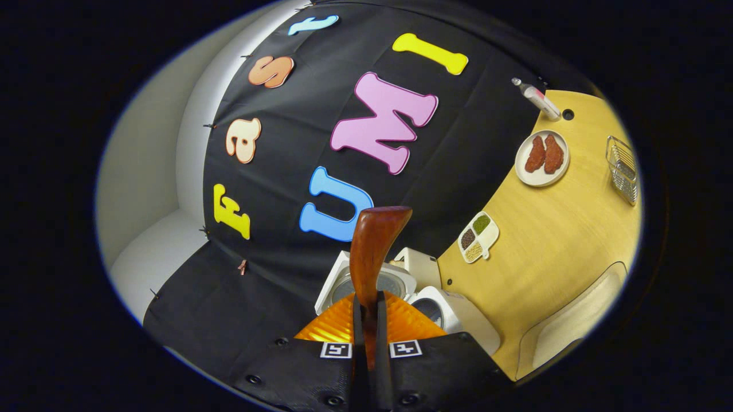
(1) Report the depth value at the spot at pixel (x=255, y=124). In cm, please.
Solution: 63.5cm
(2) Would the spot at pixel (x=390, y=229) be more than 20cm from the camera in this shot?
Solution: No
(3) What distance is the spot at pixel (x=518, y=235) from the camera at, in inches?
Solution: 13.7in
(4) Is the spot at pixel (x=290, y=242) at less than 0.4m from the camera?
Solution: No
